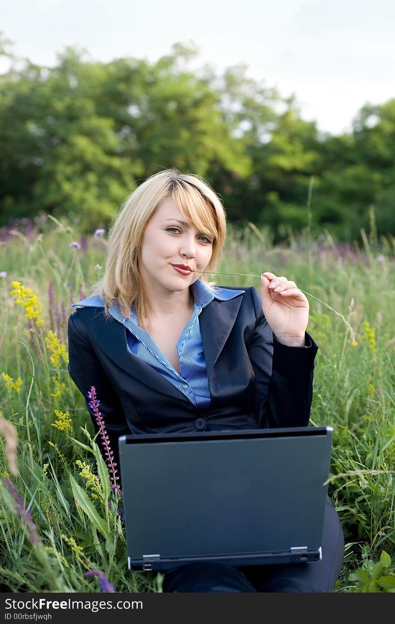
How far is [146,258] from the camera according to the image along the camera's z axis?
2066mm

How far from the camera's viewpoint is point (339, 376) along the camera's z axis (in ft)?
8.59

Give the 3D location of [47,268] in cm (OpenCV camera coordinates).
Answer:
(-112, -33, 413)

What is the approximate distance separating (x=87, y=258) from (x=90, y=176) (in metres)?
13.1

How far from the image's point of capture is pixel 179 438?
1357mm

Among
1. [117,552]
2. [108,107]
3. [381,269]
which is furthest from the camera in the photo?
[108,107]

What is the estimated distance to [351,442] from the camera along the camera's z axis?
7.89 ft

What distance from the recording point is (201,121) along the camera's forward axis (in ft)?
68.3

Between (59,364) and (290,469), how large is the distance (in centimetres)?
151

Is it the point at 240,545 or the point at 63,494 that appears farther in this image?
the point at 63,494

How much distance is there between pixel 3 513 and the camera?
181 cm

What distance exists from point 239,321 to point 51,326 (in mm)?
1426

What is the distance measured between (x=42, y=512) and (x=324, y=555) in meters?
0.93

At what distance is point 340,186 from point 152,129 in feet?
24.1

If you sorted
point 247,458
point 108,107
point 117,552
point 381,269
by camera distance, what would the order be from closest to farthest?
point 247,458
point 117,552
point 381,269
point 108,107

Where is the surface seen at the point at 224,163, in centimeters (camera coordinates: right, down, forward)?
(105, -577, 2155)

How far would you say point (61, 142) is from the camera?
1888 centimetres

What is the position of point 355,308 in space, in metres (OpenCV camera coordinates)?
(1.08, -0.03, 3.80)

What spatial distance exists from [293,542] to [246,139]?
895 inches

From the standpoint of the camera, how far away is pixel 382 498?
83.1 inches

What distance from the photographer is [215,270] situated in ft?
7.60
